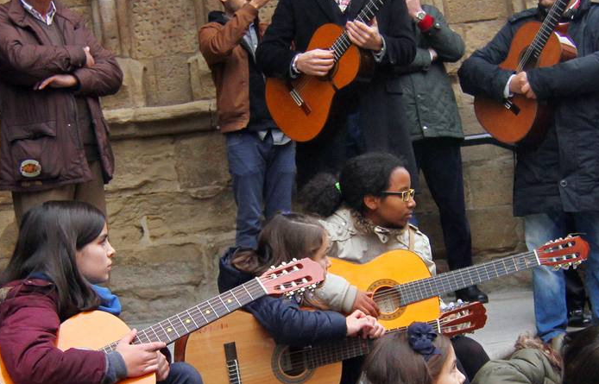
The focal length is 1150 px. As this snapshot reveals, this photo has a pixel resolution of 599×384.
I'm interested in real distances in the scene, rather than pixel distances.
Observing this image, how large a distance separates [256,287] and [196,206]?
361 centimetres

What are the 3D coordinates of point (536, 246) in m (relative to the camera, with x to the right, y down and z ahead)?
(1.18, 0.27, 5.70)

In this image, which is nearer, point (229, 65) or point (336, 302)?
point (336, 302)

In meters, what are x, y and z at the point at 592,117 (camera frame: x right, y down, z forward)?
(1.40, -0.35, 5.45)

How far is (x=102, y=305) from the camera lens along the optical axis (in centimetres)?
378

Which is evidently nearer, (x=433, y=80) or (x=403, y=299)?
(x=403, y=299)

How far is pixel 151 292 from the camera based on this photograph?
7.30m

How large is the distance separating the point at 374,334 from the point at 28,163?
1.89 meters

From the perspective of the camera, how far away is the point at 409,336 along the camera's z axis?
3.51 metres

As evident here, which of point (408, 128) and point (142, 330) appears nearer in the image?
point (142, 330)

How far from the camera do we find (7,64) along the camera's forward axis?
5.11 m

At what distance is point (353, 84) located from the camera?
18.6 ft

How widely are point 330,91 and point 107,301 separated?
2.10 metres

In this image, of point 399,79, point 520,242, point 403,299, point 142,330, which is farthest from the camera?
point 520,242

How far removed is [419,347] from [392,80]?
2.51 m

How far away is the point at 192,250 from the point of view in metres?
7.31

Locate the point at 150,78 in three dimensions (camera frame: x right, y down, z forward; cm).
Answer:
(-94, -72, 741)

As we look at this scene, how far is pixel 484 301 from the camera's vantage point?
638 cm

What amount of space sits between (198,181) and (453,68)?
5.74 feet

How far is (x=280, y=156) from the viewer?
247 inches

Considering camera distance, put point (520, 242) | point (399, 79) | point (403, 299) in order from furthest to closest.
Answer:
point (520, 242) > point (399, 79) > point (403, 299)

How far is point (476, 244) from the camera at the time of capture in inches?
284

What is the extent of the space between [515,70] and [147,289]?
2854 millimetres
